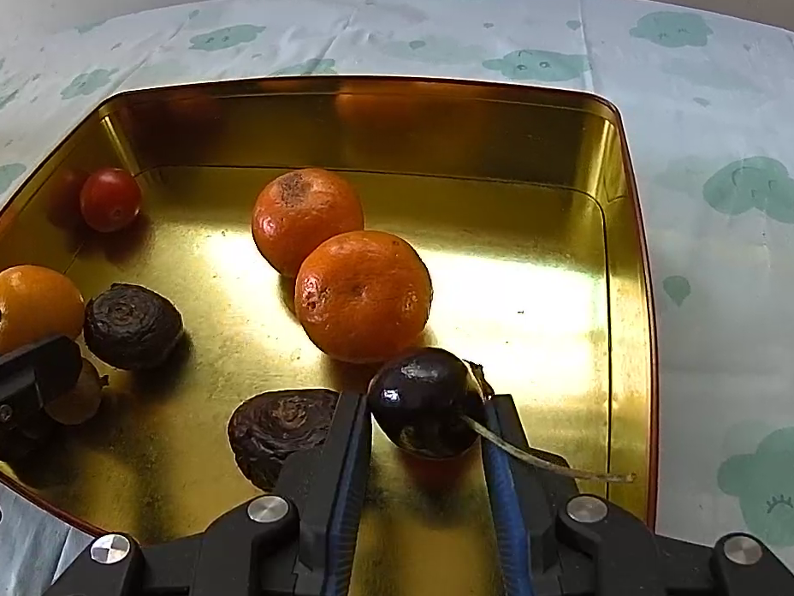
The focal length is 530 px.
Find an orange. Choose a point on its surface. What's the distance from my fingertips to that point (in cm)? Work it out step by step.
Where the fingertips would meet: pixel (431, 420), depth ≈ 12.9 cm
Orange: pixel (364, 287), depth ≈ 15.0 cm
Ahead = object depth − fingertip depth = 15.0 − 12.9 = 2.1 cm
Right of the fingertips ≈ -1.9 cm
Down from the fingertips ≈ -3.3 cm
Straight-line distance = √(ahead² + right² + down²) = √(2.1² + (-1.9)² + (-3.3)²) = 4.3 cm
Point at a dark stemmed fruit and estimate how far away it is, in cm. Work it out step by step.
Pixel: (425, 396)
Edge pixels: (393, 359), (467, 448)
Apparent size = √((467 − 393)² + (448 − 359)²) = 116 px
Physical size ≈ 2.6 cm
Distance from the camera = focal length × physical size ÷ apparent size = 530 × 2.6 ÷ 116 = 11.9 cm
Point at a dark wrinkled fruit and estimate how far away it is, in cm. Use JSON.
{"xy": [278, 422], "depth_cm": 13.2}
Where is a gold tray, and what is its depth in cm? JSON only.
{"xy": [506, 183], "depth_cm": 22.4}
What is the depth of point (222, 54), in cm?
34.7
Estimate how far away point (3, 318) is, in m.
0.129
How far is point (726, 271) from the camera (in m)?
0.186
